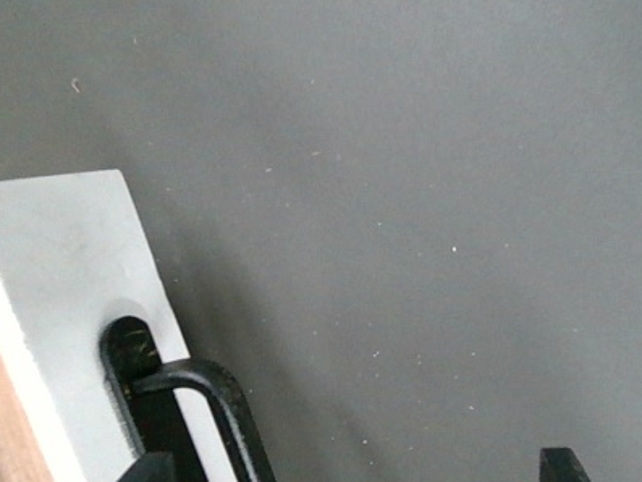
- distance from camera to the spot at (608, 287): 33.0 centimeters
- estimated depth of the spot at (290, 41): 35.1 centimeters
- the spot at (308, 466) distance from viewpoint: 39.3 centimeters
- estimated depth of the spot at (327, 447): 38.8 centimeters
